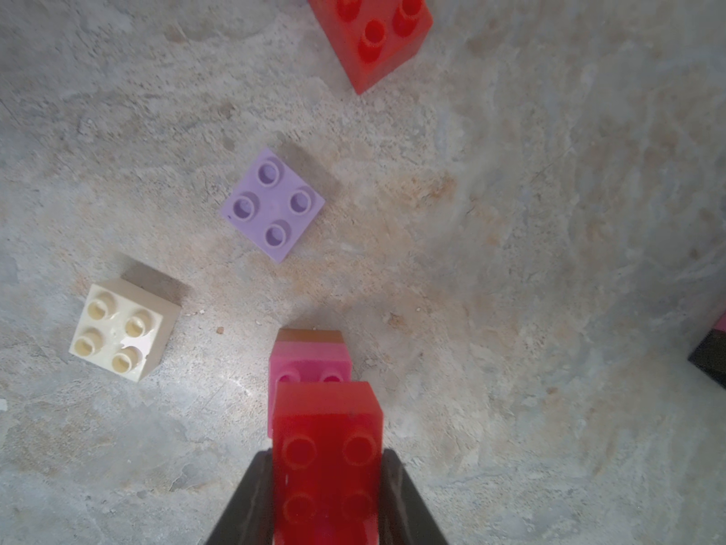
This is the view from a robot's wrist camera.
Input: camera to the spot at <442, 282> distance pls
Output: 15.9 cm.
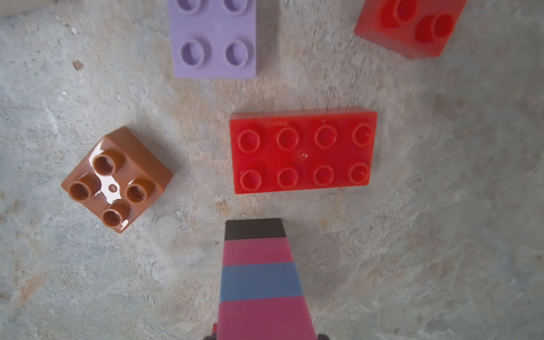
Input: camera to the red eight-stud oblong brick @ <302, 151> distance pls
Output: 10.6 cm.
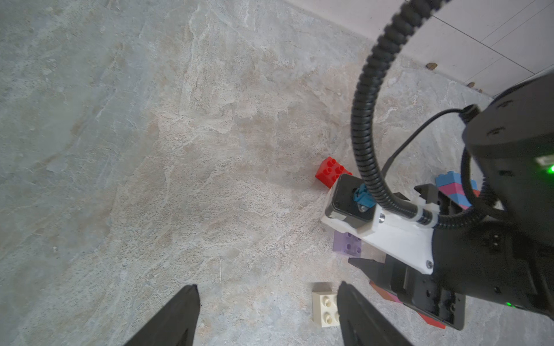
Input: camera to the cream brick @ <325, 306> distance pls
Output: 22.3 cm.
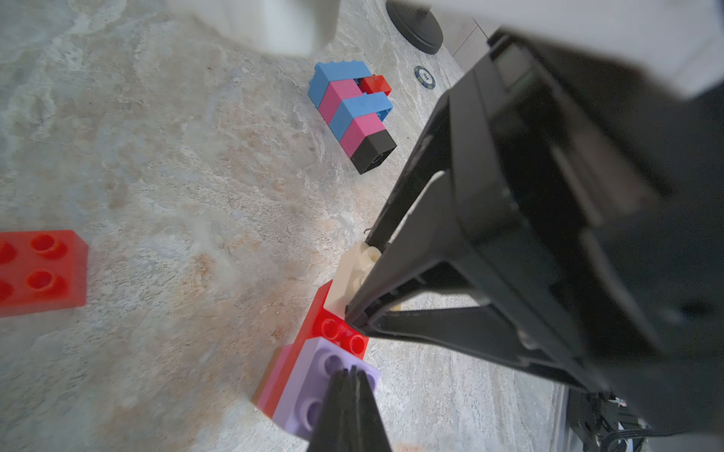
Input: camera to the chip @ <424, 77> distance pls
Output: 41.4 cm.
